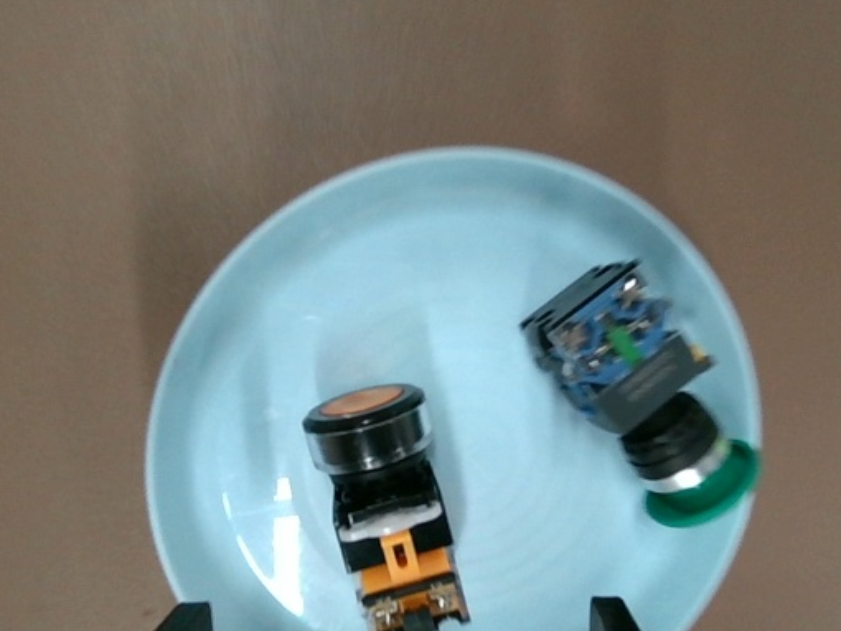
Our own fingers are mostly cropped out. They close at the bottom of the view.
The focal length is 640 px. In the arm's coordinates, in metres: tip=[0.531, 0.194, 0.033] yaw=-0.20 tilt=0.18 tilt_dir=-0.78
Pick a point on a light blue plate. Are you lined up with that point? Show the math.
Light blue plate: at (401, 272)
Spot straight below the gripper: (401, 588)
Offset right in the picture ≈ 0.005 m
Offset up in the picture ≈ 0.085 m
Picture right, in the arm's axes = (cos(yaw), sin(yaw)) = (cos(-0.20), sin(-0.20)) = (0.980, -0.199)
Picture up, in the arm's axes = (-sin(yaw), cos(yaw)) = (0.199, 0.980)
Move = offset right · picture right + offset up · picture up = 0.005 · (0.980, -0.199) + 0.085 · (0.199, 0.980) = (0.022, 0.082) m
Goal = tip + move = (0.531, 0.194) + (0.022, 0.082) = (0.553, 0.276) m
Distance to move = √(0.022² + 0.082²) = 0.085 m
Lined up (within 0.02 m)? 0.085 ≥ 0.02, so no
